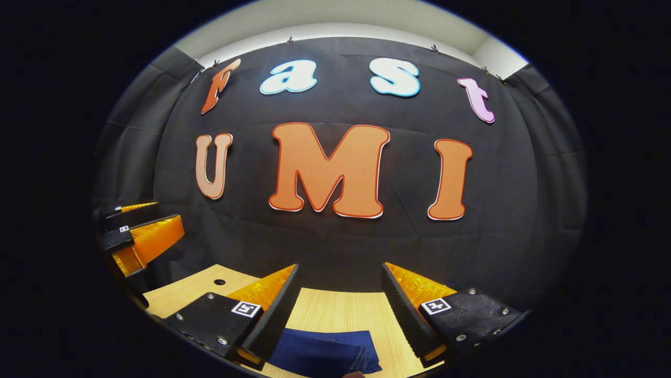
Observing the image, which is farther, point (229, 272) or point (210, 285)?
point (229, 272)

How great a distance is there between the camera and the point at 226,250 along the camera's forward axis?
2.007 feet

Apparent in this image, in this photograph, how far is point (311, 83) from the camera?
472 millimetres

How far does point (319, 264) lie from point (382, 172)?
1.393 ft

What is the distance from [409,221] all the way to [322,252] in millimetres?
322

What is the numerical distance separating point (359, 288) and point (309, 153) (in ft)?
1.985

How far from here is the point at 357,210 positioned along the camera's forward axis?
0.515 meters

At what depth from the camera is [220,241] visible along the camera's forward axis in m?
0.608

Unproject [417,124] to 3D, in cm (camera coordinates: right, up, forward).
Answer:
(26.1, 25.3, 45.7)

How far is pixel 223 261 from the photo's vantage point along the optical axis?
62.8 cm

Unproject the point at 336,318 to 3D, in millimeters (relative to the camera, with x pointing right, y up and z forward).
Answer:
(0, -479, 418)

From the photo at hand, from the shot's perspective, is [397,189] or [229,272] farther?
[229,272]

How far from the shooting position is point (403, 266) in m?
0.539

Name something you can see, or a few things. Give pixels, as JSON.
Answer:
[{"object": "jeans", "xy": [325, 352]}]

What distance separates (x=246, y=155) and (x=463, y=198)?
794mm

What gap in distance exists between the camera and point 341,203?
1.692 ft

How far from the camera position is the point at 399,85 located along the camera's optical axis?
1.454 feet
